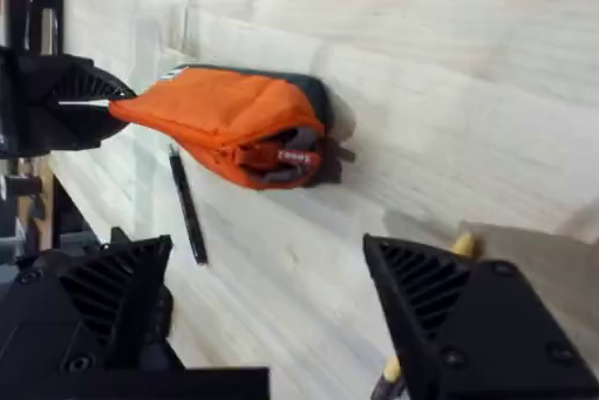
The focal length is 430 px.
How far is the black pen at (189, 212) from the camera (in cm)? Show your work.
Actual size ≈ 14.3 cm
Edges: (171, 145), (203, 264)
Size in the image = √((203 - 171)² + (264 - 145)²) = 123 px
Distance from the camera = focal length × actual size / size in the image = 430 × 14.3 / 123 = 50.0 cm
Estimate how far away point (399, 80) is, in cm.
26.2
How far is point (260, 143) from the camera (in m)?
0.27
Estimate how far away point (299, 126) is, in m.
0.27
